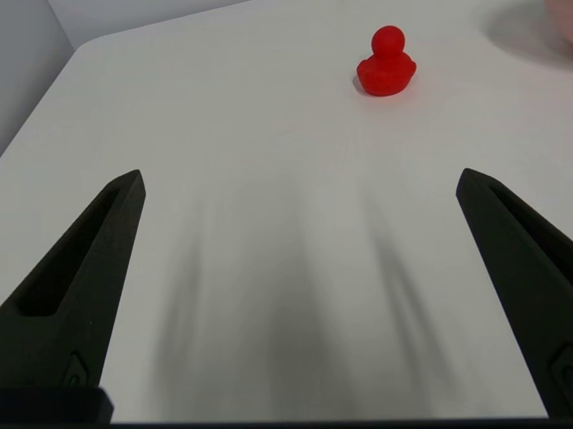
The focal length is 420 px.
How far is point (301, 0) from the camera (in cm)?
53.3
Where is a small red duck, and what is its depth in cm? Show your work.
Pixel: (388, 68)
Edges: (372, 94), (403, 35)
Size in the image = √((403 - 372)² + (94 - 35)²) = 67 px
True size ≈ 4.8 cm
Distance from the camera = focal length · true size / size in the image = 420 · 4.8 / 67 = 30.1 cm
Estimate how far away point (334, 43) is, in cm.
41.9
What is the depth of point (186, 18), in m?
0.573
